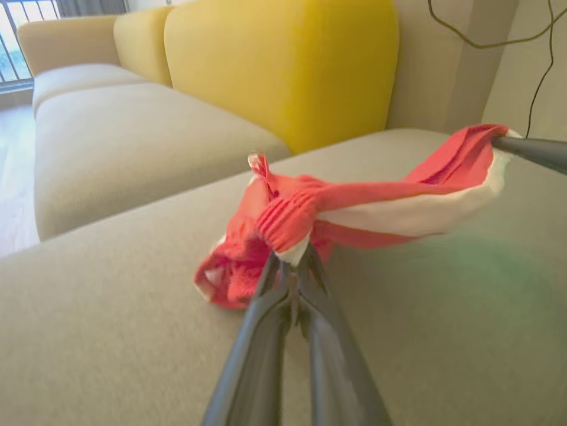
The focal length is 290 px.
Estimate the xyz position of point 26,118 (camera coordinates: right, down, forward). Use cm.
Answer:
(-185.2, -68.2, 203.5)

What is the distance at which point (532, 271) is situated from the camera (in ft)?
0.975

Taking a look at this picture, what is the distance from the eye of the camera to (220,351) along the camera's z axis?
0.747 ft

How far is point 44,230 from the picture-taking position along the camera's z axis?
1.723ft

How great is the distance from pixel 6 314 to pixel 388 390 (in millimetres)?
339

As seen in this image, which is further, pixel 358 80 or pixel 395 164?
pixel 358 80

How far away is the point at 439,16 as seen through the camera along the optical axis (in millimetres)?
608

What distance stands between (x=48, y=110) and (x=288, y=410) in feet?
4.028

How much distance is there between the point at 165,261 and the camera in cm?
31.1

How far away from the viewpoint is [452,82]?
2.138 feet

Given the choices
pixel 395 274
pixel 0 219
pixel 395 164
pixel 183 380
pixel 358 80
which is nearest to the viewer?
pixel 183 380

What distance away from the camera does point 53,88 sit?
1.273m

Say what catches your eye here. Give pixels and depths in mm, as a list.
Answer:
- red-and-white garment (387, 213): 168 mm
- grey seat (92, 320): 255 mm
- yellow cushion (280, 65): 691 mm

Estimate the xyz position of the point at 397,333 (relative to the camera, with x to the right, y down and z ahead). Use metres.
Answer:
(0.095, 0.100, 0.240)

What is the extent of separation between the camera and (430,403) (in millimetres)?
203

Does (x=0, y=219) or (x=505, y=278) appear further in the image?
(x=0, y=219)

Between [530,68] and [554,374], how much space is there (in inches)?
30.84

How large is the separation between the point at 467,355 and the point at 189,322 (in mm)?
230
